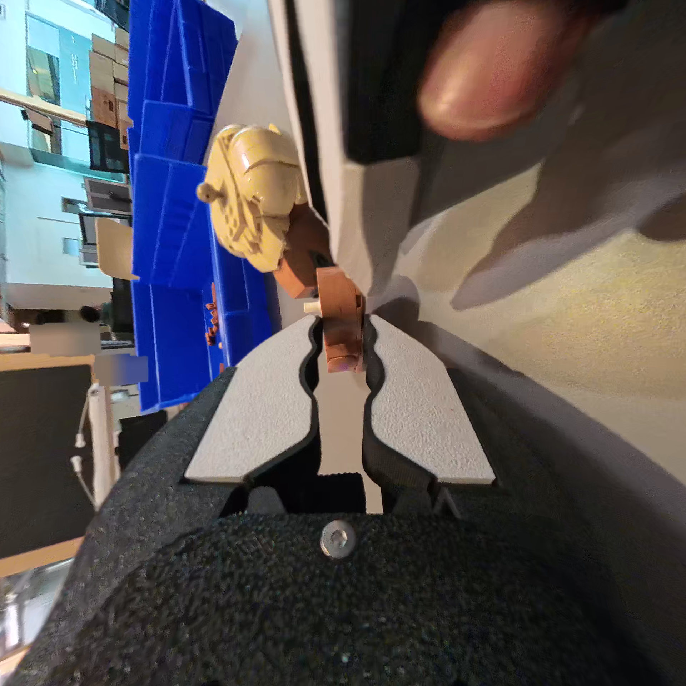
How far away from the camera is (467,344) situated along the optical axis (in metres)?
0.127

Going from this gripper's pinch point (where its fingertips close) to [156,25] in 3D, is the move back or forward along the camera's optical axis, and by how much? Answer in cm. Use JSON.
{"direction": "forward", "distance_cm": 31.2}

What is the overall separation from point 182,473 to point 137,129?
0.827 meters

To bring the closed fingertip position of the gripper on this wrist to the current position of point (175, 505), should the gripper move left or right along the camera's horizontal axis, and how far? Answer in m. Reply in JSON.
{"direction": "left", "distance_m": 0.033}

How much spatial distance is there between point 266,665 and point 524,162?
10.8cm

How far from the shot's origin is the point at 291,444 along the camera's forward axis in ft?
0.227

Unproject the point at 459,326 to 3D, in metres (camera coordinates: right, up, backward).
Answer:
(0.052, 0.007, -0.129)

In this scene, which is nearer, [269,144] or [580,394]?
[580,394]

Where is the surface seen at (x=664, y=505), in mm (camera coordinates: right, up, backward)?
(91, -46, -82)

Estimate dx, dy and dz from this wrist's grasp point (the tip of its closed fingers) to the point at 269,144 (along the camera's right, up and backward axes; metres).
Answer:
(-0.036, 0.089, -0.002)

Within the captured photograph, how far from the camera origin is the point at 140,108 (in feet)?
1.880

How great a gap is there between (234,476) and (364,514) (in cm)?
2.9

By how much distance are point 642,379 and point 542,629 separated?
0.080 metres

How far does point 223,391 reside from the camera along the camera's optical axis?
0.276 feet

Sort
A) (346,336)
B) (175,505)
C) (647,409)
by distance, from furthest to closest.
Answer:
(346,336) → (647,409) → (175,505)

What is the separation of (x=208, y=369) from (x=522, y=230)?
1.605 ft

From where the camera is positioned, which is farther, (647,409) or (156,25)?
(156,25)

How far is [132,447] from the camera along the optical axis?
90.94 inches

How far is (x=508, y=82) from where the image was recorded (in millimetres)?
41

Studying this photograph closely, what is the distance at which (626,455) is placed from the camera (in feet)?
0.288

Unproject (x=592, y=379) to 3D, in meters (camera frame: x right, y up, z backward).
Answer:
(0.081, -0.012, -0.093)

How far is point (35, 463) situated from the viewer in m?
0.465

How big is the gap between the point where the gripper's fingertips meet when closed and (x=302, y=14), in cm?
10.3

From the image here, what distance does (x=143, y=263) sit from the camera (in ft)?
1.329

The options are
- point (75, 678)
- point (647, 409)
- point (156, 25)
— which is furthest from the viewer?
point (156, 25)

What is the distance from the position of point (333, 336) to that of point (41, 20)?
829.7cm
